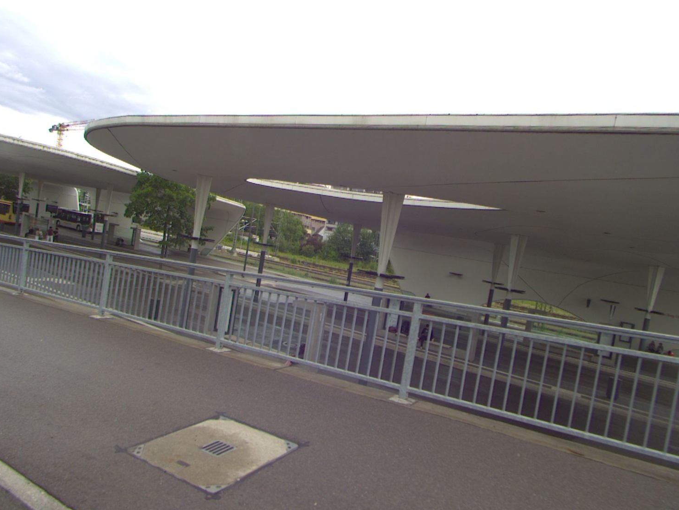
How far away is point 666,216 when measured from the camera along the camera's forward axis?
38.0 ft

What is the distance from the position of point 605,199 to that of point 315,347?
399 inches

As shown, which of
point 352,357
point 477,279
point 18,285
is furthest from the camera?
point 477,279

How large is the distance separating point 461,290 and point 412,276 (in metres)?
5.25

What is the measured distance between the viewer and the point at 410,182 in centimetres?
1300

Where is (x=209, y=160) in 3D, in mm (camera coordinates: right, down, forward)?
(-4647, -3222, 16194)

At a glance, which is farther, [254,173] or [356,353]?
[356,353]

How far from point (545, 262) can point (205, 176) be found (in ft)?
106

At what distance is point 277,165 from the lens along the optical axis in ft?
48.2

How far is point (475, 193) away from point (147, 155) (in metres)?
12.8

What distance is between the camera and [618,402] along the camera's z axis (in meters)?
20.4

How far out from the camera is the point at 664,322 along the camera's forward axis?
37070 mm

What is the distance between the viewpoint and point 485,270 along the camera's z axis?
4410 centimetres

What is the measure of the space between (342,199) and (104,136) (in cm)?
1251

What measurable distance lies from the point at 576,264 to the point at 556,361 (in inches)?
563

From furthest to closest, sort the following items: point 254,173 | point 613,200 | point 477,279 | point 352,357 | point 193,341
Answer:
point 477,279, point 352,357, point 193,341, point 254,173, point 613,200

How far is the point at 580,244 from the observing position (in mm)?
22678

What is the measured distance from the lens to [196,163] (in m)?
17.0

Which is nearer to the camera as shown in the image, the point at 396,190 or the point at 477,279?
the point at 396,190

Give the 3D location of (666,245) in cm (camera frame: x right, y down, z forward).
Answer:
(1235, -32, 1753)

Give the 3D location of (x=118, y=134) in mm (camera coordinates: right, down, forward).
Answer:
(-7995, -4187, 16433)

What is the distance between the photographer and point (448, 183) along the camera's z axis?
1233 centimetres

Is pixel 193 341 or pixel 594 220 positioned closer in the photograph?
pixel 594 220
